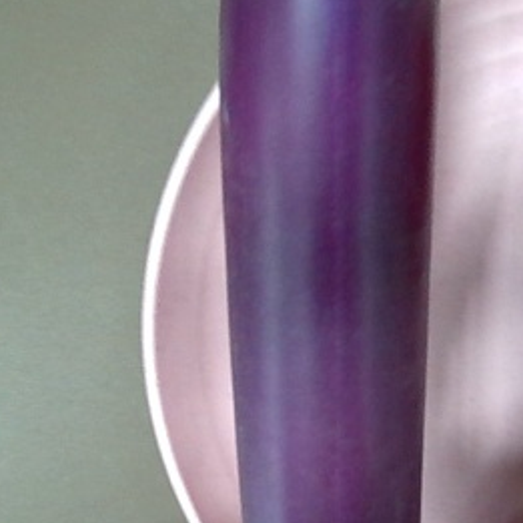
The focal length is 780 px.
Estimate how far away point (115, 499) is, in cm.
23.2
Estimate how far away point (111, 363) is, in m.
0.221
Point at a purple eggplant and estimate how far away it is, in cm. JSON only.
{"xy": [329, 1], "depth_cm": 11.5}
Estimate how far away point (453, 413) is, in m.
0.189
